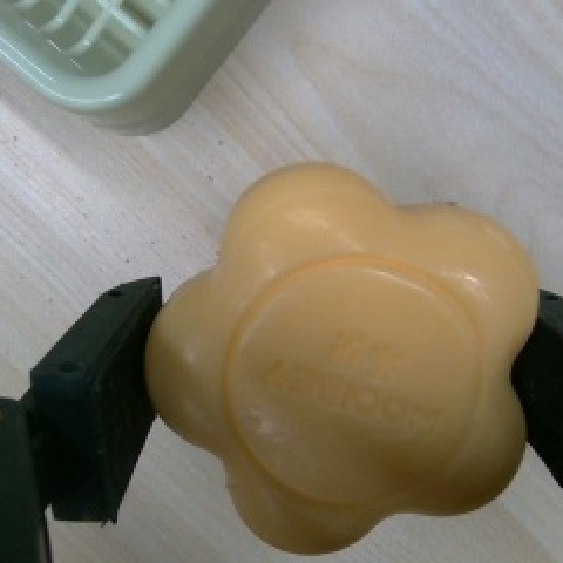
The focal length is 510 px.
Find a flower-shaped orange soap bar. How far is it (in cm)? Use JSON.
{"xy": [334, 346], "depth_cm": 7.1}
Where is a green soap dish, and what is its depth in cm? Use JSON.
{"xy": [144, 57], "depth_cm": 11.8}
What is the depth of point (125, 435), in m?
0.076
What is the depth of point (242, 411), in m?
0.074
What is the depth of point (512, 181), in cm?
14.9
